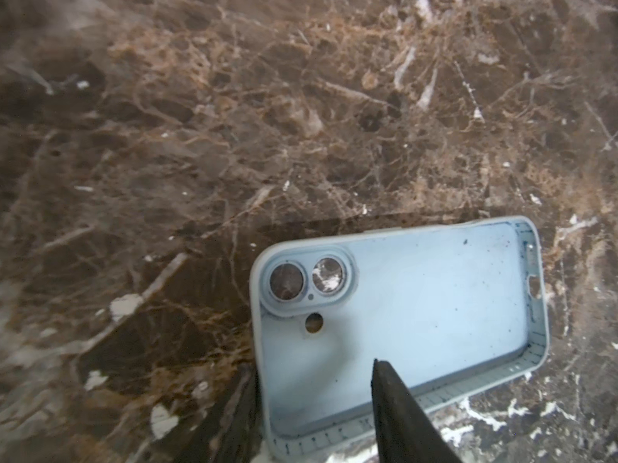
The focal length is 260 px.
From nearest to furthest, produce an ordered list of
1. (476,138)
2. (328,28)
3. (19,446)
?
(19,446), (328,28), (476,138)

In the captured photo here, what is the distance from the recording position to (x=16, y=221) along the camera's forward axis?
8.1 centimetres

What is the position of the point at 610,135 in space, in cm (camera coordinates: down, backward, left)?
(-6.2, -17.4, -20.7)

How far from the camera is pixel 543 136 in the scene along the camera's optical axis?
0.154m

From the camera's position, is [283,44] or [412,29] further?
[412,29]

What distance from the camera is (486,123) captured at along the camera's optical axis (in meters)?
0.141

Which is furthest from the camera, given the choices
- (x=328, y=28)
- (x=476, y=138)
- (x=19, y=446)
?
(x=476, y=138)

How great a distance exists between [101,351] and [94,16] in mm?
105

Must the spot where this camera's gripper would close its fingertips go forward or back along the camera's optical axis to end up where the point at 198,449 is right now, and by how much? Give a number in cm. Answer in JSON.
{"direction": "back", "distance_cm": 3.4}

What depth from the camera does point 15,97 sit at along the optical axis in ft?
0.269

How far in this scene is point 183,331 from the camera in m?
0.093

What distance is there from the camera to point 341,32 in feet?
0.382

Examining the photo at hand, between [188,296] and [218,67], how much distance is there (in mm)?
81

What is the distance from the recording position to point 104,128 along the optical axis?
8.9 centimetres

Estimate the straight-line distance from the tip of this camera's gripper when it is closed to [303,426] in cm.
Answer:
2.5

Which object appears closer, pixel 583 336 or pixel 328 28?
pixel 328 28

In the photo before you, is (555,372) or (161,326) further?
(555,372)

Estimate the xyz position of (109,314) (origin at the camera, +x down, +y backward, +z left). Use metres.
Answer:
(0.026, -0.087, 0.065)

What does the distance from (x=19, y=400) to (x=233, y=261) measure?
0.234 ft

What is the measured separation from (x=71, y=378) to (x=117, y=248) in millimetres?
40

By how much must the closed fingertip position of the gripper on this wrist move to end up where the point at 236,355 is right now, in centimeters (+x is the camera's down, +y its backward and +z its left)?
(-0.8, -0.4, 2.8)

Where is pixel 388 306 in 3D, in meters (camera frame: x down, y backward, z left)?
(0.032, -0.116, -0.036)

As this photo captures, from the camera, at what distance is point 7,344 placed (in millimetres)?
79

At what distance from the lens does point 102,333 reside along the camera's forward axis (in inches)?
3.38

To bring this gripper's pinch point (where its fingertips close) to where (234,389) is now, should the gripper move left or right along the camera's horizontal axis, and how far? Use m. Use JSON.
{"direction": "left", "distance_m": 0.024}

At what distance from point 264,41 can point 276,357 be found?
0.389ft

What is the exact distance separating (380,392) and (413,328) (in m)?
0.045
